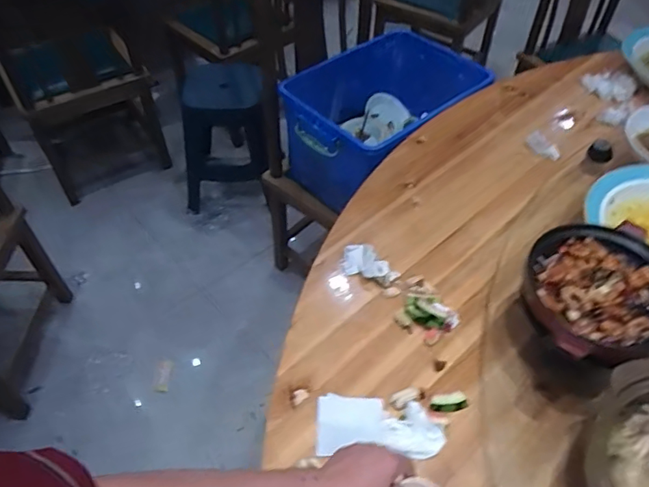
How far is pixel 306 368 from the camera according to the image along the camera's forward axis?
30.85 inches

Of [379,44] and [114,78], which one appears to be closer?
[379,44]

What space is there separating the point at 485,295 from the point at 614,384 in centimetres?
26.0

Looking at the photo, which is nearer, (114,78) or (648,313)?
(648,313)

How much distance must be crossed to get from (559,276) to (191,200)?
1478 millimetres

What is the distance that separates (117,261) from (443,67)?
48.54 inches

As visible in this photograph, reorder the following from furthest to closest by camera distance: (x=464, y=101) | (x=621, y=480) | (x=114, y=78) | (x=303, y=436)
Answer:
(x=114, y=78), (x=464, y=101), (x=303, y=436), (x=621, y=480)

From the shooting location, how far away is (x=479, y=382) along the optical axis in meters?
0.77

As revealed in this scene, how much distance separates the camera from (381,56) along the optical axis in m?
1.45

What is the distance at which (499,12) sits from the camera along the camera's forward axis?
261.3 centimetres

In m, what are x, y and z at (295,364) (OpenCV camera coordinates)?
(-0.044, 0.184, 0.786)

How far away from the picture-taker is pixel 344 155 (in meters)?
1.18

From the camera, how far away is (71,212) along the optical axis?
75.10 inches

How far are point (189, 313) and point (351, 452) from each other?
1.19 metres

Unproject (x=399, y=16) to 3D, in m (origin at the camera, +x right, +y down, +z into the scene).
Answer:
(0.342, -1.031, 2.343)

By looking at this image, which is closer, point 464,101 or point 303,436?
point 303,436

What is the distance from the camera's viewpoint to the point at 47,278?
1.61 meters

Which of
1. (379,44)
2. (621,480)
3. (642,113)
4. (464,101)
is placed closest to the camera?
(621,480)

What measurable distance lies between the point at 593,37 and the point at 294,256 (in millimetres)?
1492

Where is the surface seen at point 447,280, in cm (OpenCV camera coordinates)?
(21.1, 6.4, 89.2)

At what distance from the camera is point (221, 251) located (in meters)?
1.84

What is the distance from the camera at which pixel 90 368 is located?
5.007ft

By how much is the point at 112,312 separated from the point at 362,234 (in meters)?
1.04
